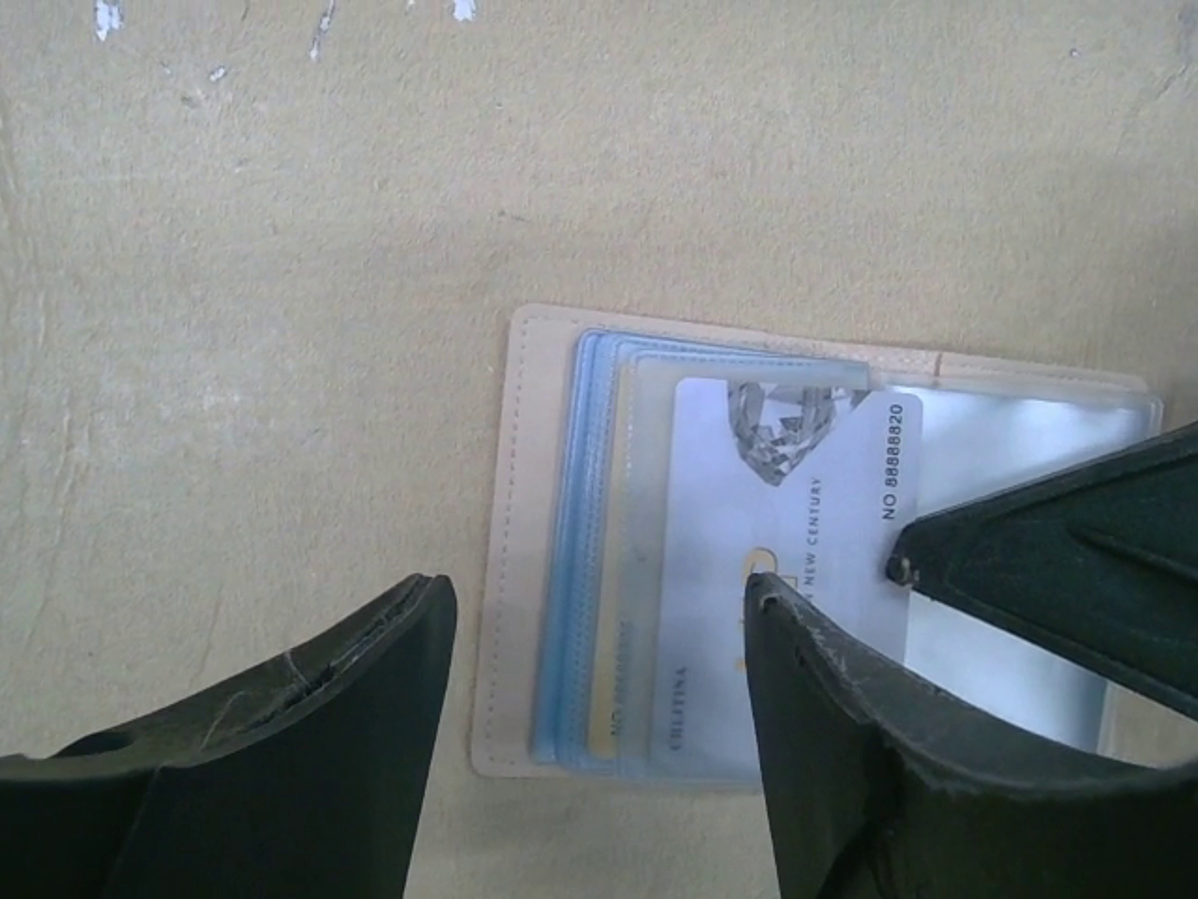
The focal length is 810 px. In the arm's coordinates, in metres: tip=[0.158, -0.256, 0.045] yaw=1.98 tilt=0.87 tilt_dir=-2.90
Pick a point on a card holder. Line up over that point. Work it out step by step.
Card holder: pixel (515, 562)
Going straight down, the gripper lands at: (572, 571)
Offset right in the picture ≈ -0.012 m
Offset up in the picture ≈ 0.002 m
Picture right, in the arm's axes = (cos(yaw), sin(yaw)) = (cos(1.98), sin(1.98)) = (-0.398, 0.917)
Picture up, in the arm's axes = (-sin(yaw), cos(yaw)) = (-0.917, -0.398)
Move = offset right × picture right + offset up × picture up = -0.012 × (-0.398, 0.917) + 0.002 × (-0.917, -0.398) = (0.003, -0.012) m
Goal = tip + move = (0.158, -0.256) + (0.003, -0.012) = (0.161, -0.268) m
Distance to move = √(0.003² + (-0.012)²) = 0.012 m
Lined up already (within 0.02 m)? 0.012 < 0.02, so yes
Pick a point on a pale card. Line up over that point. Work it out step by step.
Pale card: pixel (787, 506)
Going straight down, the gripper lands at: (572, 571)
Offset right in the picture ≈ 0.050 m
Offset up in the picture ≈ 0.014 m
Picture right, in the arm's axes = (cos(yaw), sin(yaw)) = (cos(1.98), sin(1.98)) = (-0.398, 0.917)
Picture up, in the arm's axes = (-sin(yaw), cos(yaw)) = (-0.917, -0.398)
Move = offset right × picture right + offset up × picture up = 0.050 × (-0.398, 0.917) + 0.014 × (-0.917, -0.398) = (-0.033, 0.040) m
Goal = tip + move = (0.158, -0.256) + (-0.033, 0.040) = (0.125, -0.216) m
Distance to move = √((-0.033)² + 0.040²) = 0.052 m
Lined up already (within 0.02 m)? 0.052 ≥ 0.02, so no
